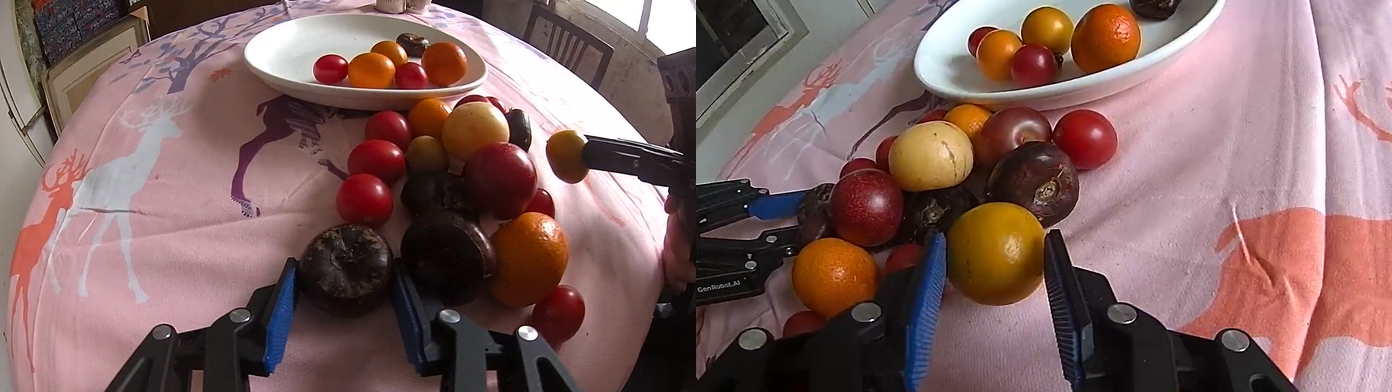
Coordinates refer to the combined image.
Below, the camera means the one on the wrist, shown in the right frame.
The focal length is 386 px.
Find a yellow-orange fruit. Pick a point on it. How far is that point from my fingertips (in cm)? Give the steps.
Where the fingertips would meet: pixel (998, 250), depth ≈ 12.9 cm
Yellow-orange fruit: pixel (995, 251), depth ≈ 12.3 cm
Ahead = object depth - fingertip depth = 12.3 - 12.9 = -0.6 cm
Right of the fingertips ≈ -0.1 cm
Down from the fingertips ≈ -0.1 cm
Distance = sqrt(ahead^2 + right^2 + down^2) = sqrt((-0.6)^2 + (-0.1)^2 + (-0.1)^2) = 0.6 cm
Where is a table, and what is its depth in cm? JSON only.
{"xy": [1305, 92], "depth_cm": 15.6}
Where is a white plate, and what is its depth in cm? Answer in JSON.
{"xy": [1210, 11], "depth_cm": 18.9}
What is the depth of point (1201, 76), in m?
0.206
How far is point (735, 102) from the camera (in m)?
1.093
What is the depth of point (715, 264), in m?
0.162
